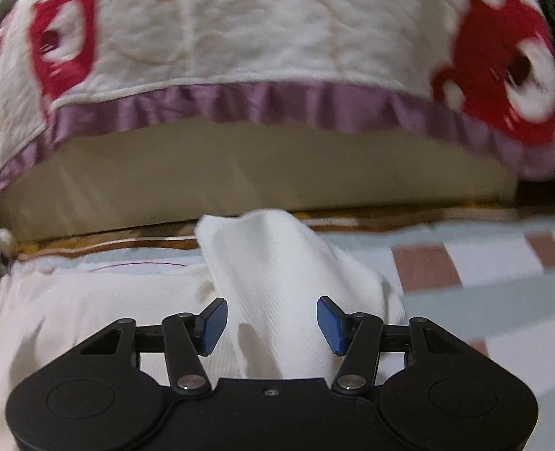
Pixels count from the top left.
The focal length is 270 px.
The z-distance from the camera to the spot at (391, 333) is 8.6 cm.
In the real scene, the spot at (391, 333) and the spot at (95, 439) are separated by 9.4 cm, point to point.
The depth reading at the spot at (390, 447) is 3.3 cm.
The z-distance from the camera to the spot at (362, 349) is 7.1 cm.
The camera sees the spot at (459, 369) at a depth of 5.0 cm.
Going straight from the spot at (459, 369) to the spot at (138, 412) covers 7.5 cm.
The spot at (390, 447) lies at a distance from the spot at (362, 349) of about 3.9 cm.
